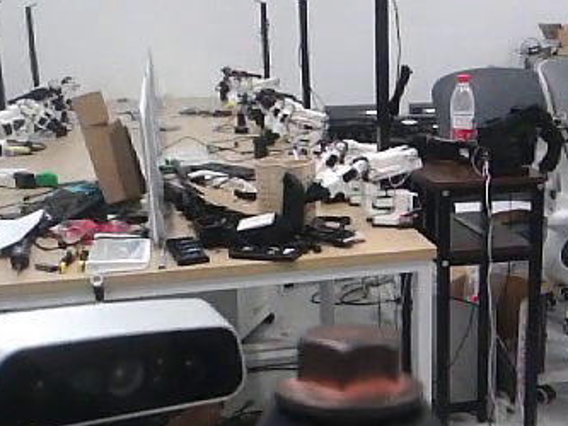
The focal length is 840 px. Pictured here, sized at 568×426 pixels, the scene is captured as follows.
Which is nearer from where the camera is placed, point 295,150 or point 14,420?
point 14,420

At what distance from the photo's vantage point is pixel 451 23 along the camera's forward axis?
164.46 inches

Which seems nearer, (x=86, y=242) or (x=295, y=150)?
(x=86, y=242)

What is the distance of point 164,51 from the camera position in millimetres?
4053

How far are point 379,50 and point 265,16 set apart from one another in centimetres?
208.1

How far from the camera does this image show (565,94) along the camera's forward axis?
244.2 cm

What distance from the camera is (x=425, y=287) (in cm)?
178.2

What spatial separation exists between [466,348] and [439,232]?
2.019 feet

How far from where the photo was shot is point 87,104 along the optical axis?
80.82 inches

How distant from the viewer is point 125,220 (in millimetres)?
1986

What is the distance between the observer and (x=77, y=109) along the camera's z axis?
81.00 inches

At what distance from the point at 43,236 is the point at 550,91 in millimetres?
1448

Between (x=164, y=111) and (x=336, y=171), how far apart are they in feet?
6.875

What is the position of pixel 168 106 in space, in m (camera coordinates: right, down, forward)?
(-0.541, -0.500, 3.993)

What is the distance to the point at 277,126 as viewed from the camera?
302.6 centimetres

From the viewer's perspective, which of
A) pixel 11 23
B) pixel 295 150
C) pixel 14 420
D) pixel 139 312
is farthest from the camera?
pixel 11 23

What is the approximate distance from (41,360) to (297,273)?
1520 millimetres

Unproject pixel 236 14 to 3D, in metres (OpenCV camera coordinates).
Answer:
(-0.225, -0.948, 4.043)

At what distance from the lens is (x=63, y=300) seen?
5.435 feet

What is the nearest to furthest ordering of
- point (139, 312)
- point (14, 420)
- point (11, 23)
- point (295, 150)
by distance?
point (14, 420) < point (139, 312) < point (295, 150) < point (11, 23)

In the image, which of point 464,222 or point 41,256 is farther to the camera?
point 464,222

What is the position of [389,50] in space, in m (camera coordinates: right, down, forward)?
(0.257, -0.396, 2.026)

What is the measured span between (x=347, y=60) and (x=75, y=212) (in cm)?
242.0
